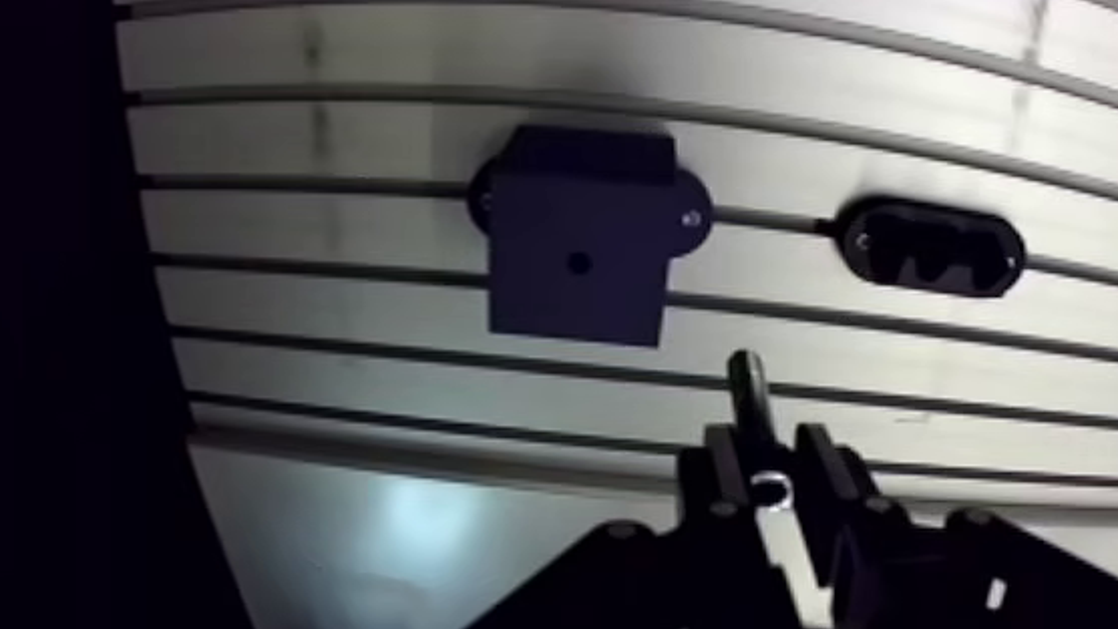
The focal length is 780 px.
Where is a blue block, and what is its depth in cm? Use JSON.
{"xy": [580, 238], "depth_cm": 30.7}
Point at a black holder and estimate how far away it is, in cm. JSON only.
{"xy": [932, 246], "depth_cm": 35.5}
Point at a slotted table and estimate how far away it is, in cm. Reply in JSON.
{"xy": [1108, 378], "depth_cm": 41.3}
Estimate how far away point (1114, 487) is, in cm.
46.6
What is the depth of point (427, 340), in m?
0.419
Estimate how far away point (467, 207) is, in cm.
37.5
